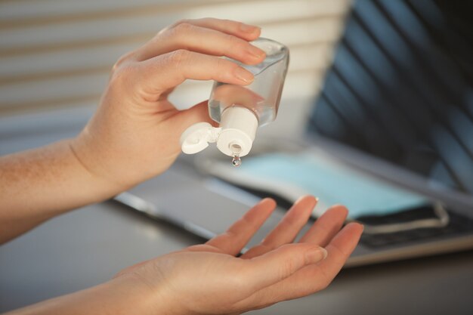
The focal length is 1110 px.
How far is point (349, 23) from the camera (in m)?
1.110
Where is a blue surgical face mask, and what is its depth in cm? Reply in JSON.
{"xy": [323, 183], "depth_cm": 92.4}
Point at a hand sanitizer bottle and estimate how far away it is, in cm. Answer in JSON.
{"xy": [242, 106], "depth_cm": 69.4}
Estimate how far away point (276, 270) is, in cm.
65.2
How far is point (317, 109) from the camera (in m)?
1.143
